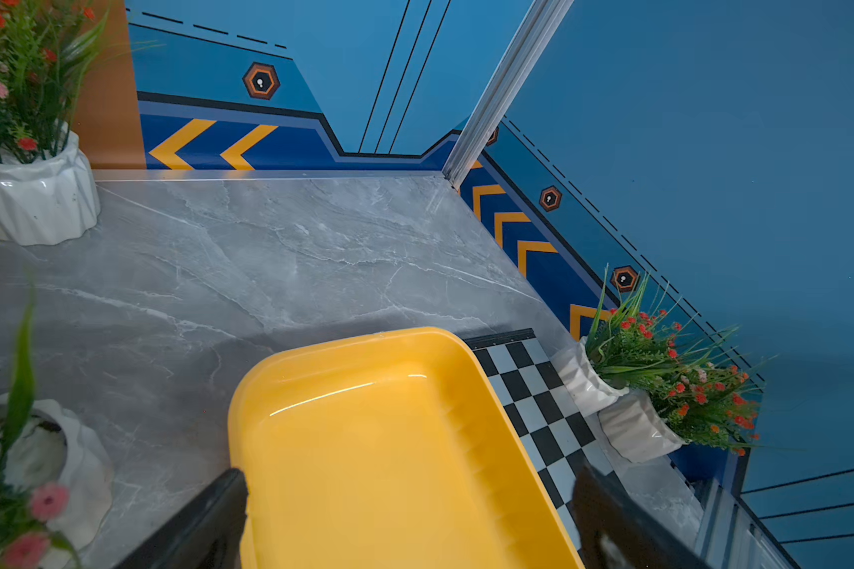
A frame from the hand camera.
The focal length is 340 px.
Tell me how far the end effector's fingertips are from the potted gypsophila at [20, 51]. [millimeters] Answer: The gap is 369 mm.
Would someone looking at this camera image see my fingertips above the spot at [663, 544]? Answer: Yes.
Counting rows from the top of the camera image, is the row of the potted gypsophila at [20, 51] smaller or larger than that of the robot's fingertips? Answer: The row number is smaller for the potted gypsophila at [20, 51].
